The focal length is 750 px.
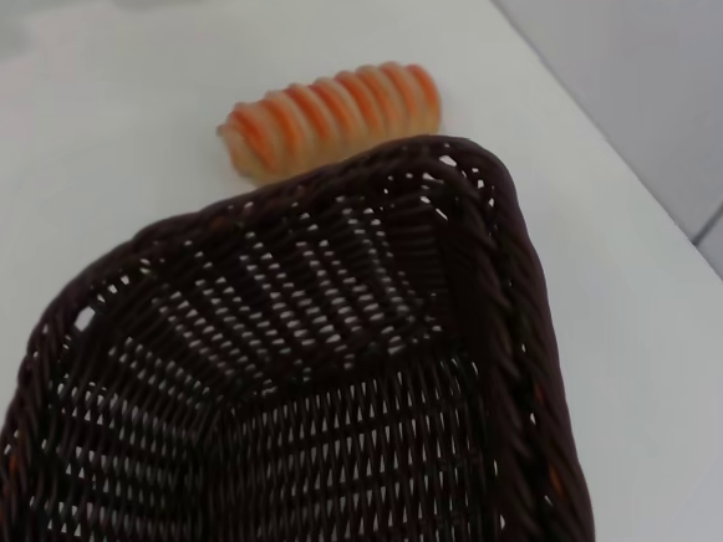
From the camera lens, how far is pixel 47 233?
45.8 cm

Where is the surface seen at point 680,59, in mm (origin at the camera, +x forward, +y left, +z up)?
(462, -192, 128)

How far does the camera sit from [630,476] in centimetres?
40.6

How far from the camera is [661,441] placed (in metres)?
0.419

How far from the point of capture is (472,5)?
0.620m

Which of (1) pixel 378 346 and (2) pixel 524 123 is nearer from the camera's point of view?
(1) pixel 378 346

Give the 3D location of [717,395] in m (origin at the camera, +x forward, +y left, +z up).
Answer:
(0.439, -0.205, -0.072)

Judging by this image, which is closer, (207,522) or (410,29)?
(207,522)

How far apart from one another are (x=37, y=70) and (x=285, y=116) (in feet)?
0.638

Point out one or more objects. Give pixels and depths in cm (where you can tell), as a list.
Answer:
- woven basket (514, 271)
- long bread (331, 114): 47.9 cm

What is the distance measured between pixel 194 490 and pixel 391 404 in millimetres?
110

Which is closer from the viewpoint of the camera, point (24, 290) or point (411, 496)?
point (411, 496)

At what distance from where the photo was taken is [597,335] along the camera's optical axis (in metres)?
0.454

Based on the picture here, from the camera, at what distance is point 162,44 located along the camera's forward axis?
22.08 inches

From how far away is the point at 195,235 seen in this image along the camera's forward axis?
1.088ft

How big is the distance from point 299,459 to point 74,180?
23.6cm

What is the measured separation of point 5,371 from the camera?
0.408 meters

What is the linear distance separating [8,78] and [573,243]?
399mm
